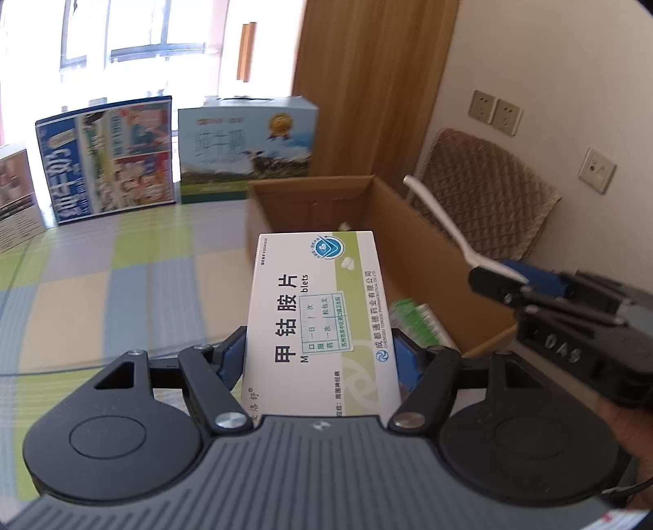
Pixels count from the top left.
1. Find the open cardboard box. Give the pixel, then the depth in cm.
column 412, row 253, 43cm
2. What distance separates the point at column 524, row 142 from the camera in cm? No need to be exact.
It's roughly 63cm from the lens.
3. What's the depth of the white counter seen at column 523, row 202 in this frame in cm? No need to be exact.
I can't answer that: there isn't a white counter in the photo.
